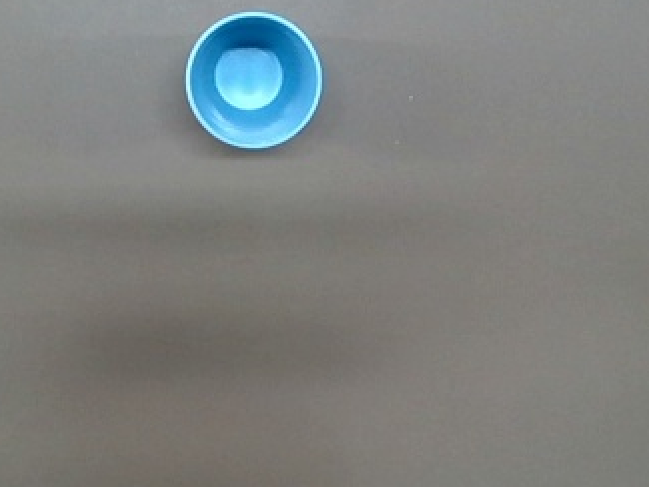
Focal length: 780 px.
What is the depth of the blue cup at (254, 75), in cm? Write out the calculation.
Physical size ≈ 9.0 cm
Endpoints: (254, 13), (254, 149)
Size in pixels = 149 - 13 = 136 px
Distance from the camera = focal length · physical size / size in pixels = 780 · 9.0 / 136 = 51.6 cm
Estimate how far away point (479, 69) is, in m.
0.56
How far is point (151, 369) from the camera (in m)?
0.60
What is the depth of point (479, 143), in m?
0.57
